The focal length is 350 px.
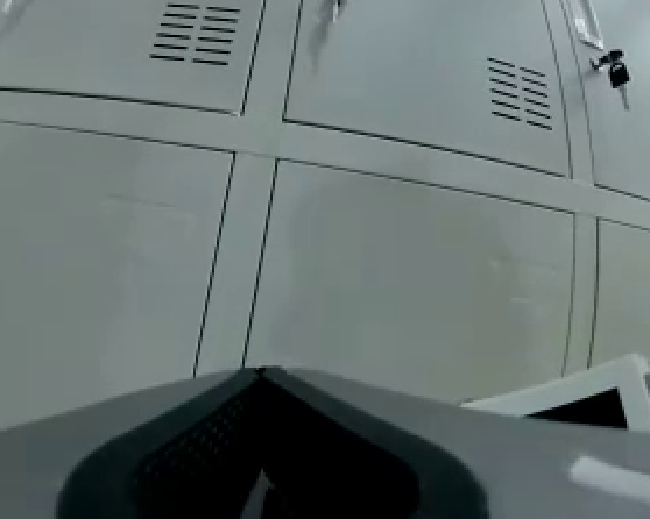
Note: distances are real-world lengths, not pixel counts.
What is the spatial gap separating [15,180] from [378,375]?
1.011 feet

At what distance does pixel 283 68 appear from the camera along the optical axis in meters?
0.244

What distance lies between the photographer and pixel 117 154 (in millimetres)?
217

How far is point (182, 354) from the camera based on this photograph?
0.726ft

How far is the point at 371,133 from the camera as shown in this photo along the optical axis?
0.255 meters

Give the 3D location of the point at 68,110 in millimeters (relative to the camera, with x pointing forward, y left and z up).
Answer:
(209, 196, 113)

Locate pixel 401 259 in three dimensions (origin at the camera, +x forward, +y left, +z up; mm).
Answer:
(253, -54, 0)

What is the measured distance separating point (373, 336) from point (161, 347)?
14.4 cm

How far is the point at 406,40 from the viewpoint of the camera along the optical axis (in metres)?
0.265

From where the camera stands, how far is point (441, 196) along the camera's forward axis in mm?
261

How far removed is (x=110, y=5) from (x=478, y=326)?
0.401m

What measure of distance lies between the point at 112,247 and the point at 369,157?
0.642 feet

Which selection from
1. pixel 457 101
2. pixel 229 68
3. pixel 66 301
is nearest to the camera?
pixel 66 301

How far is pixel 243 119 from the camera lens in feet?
0.775

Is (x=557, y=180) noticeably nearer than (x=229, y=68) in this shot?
No

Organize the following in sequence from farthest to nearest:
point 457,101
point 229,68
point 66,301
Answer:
point 457,101
point 229,68
point 66,301

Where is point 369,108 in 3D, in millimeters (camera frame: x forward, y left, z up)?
(255, -37, 114)

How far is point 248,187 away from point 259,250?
0.147 ft

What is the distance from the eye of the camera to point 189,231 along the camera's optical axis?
8.88 inches

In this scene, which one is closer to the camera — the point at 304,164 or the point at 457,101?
the point at 304,164

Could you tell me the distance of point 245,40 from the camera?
0.239 m

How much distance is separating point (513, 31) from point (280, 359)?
1.180 ft
